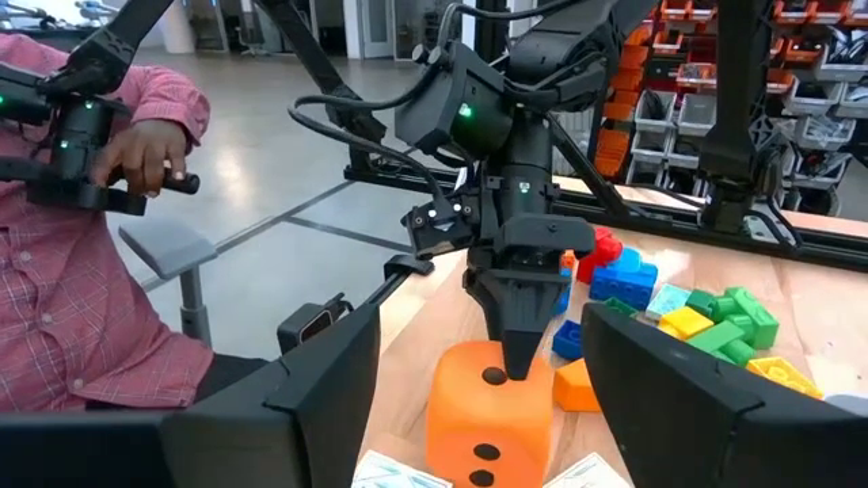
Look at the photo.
Q1. If the gripper is at the image centre, which way, right or left, must it move in the image to reach the blue block at [625, 279]?
A1. Right

Q2. Suppose the image is cut down the middle and the two halves trade places. Would the green block at [700, 298] then sit in the right-hand half?
A2. No

